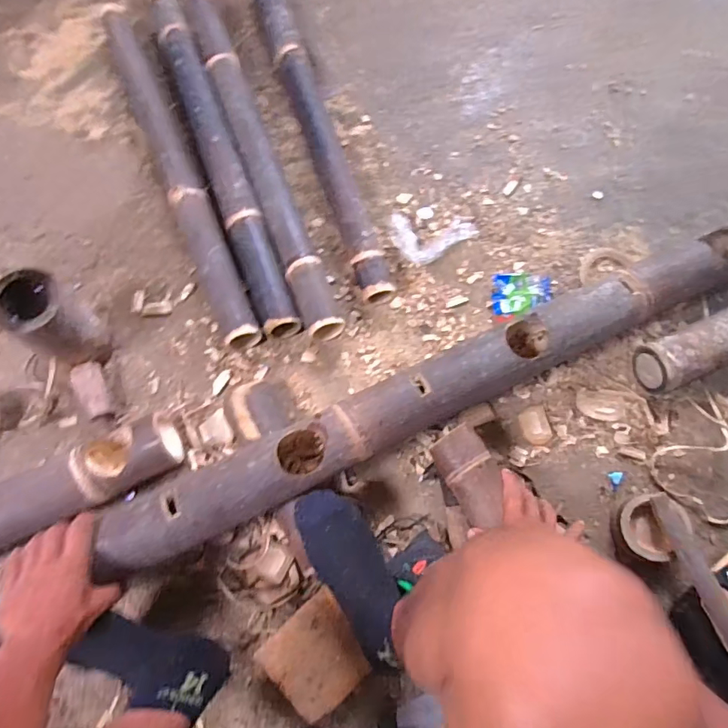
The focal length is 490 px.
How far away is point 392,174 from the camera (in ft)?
2.88

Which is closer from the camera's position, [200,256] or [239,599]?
[239,599]

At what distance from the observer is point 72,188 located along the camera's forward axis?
2.901 feet

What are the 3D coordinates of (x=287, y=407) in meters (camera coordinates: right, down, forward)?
(-0.115, 0.069, 0.749)

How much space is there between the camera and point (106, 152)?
0.92 m

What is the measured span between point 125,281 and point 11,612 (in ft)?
1.67

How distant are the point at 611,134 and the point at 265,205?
0.63 m

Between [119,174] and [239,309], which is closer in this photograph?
[239,309]

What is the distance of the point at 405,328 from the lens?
2.577ft

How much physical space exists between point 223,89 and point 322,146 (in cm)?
20.6

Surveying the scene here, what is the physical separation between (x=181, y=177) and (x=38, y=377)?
0.40m

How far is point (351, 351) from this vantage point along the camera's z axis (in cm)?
77.4

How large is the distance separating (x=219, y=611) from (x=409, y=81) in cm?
97.2

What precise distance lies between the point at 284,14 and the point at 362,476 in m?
0.85

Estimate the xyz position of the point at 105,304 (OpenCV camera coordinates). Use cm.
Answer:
(-41.5, -9.3, 81.8)

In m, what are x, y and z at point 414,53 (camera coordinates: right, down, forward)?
(0.102, -0.603, 0.983)

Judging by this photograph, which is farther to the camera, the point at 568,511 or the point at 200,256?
the point at 200,256

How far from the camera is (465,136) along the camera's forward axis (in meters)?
0.90

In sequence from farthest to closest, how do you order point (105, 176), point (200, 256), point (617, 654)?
point (105, 176), point (200, 256), point (617, 654)

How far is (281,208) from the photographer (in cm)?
80.8

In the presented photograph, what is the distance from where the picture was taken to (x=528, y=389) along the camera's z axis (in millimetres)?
733

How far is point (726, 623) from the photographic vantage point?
1.850 ft

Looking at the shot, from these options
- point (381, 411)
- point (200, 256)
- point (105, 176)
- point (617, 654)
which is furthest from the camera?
point (105, 176)
